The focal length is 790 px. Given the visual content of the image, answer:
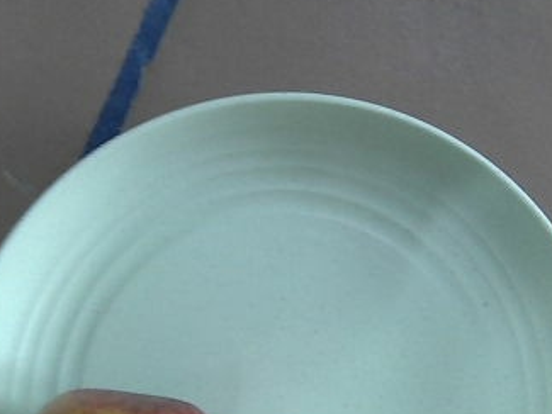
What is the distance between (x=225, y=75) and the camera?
303 mm

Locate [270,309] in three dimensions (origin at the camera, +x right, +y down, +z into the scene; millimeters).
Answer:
(-2, 38, 289)

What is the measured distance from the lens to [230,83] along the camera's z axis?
30.3 cm

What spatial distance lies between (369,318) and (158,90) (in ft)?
0.385

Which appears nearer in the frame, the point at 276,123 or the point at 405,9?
the point at 276,123

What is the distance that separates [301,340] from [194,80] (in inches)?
4.20

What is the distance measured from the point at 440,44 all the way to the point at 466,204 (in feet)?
0.214

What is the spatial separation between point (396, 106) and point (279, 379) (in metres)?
0.113

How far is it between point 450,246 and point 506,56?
0.078m

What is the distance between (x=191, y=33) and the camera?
303mm

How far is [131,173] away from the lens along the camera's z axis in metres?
0.273

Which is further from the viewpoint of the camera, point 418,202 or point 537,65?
point 537,65

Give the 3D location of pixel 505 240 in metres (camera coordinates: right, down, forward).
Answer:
(0.082, 0.012, 0.284)

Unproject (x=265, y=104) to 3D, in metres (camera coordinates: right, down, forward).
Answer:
(-0.004, -0.035, 0.269)

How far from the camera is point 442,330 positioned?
29.0 cm

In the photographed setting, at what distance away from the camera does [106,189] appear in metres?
0.272

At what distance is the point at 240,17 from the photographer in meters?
0.304

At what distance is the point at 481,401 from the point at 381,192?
0.279ft

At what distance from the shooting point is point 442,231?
288 millimetres

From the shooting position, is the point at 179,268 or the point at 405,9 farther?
the point at 405,9

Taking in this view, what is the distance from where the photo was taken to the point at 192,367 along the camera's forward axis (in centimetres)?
28.6
